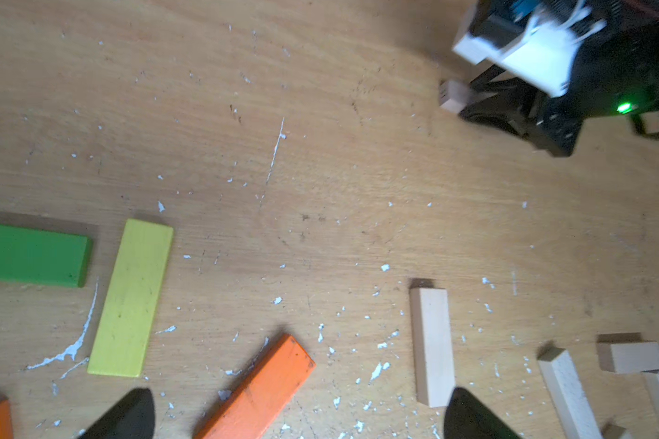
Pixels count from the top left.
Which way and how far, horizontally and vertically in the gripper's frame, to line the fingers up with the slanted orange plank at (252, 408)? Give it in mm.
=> 26 millimeters left and 108 millimeters down.
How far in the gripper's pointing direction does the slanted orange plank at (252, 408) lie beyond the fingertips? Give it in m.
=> 0.073 meters.
